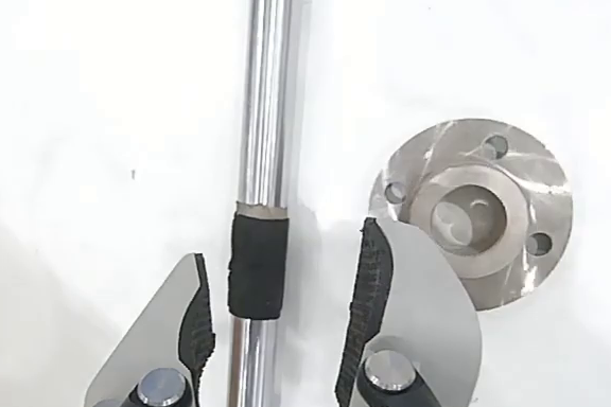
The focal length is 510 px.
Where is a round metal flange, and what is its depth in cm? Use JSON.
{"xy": [471, 211], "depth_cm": 13.7}
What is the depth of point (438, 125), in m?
0.147
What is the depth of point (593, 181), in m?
0.139
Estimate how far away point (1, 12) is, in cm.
19.6
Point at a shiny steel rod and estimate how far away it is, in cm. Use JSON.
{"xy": [269, 60], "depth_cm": 15.4}
